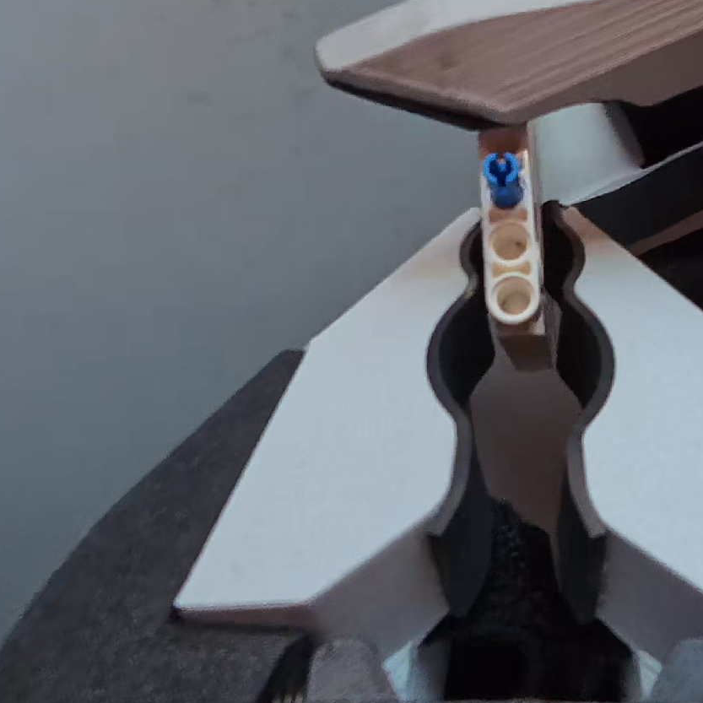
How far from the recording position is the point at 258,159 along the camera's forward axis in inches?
7.15

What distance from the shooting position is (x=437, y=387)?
89mm

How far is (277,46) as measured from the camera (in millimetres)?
199

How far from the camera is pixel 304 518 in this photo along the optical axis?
7.8 cm

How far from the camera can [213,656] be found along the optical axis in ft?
0.223

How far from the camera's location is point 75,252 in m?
0.148

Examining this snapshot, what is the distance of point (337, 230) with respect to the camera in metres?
0.190

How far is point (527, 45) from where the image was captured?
86mm
